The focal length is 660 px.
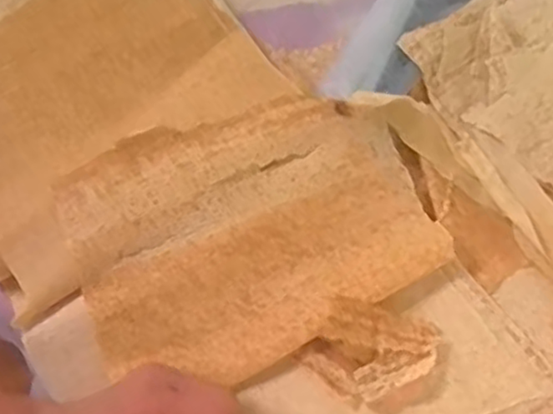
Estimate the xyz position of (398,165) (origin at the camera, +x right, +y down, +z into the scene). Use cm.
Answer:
(9.1, -3.1, 50.4)

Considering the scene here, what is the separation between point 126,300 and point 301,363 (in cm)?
12.6

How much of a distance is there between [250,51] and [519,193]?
0.234 metres

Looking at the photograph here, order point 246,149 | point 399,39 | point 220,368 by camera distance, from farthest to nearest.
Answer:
point 399,39 > point 246,149 > point 220,368

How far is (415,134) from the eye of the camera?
0.522 meters

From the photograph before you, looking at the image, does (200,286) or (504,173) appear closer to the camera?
(200,286)

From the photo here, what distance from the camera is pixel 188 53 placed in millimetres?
540

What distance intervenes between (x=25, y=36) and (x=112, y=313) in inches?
10.28

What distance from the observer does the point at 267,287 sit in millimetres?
462

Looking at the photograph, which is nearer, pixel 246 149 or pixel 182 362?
pixel 182 362

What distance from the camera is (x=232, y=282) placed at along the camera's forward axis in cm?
46.0

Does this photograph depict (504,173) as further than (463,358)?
Yes

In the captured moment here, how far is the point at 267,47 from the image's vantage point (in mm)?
591

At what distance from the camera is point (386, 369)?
1.466 ft

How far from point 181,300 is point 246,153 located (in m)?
0.116

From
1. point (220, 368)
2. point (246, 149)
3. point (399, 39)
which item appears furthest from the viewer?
point (399, 39)

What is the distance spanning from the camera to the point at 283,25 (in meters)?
0.597

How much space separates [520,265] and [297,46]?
0.260 meters

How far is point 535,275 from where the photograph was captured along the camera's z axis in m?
0.483

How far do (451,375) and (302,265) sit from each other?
12.0 centimetres

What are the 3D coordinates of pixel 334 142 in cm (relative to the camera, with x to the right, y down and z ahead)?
(4.3, -4.8, 49.8)

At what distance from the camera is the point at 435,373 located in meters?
0.449

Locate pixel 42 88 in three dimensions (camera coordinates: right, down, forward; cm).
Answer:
(-19.4, -9.8, 53.4)
